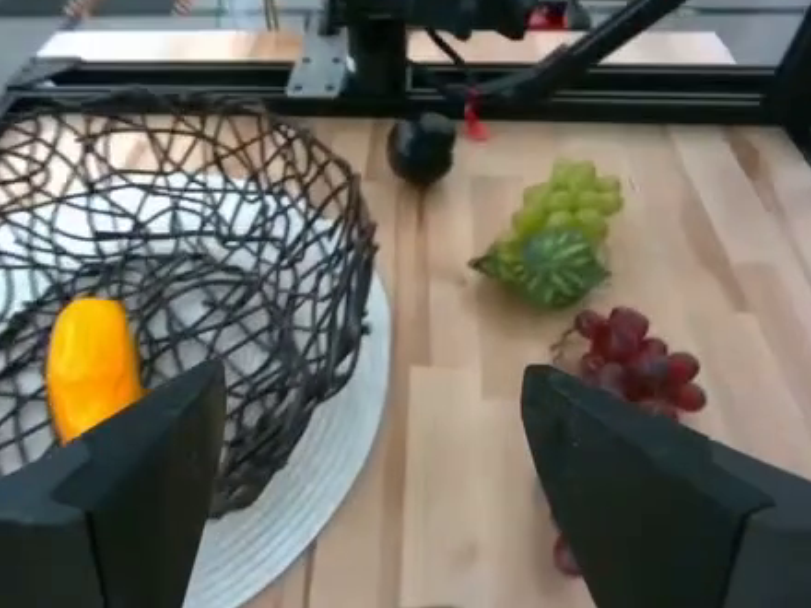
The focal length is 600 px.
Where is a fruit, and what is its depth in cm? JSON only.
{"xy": [93, 362], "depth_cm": 30.2}
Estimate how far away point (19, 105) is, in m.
0.59
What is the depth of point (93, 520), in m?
0.06
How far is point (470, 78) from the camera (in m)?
0.55
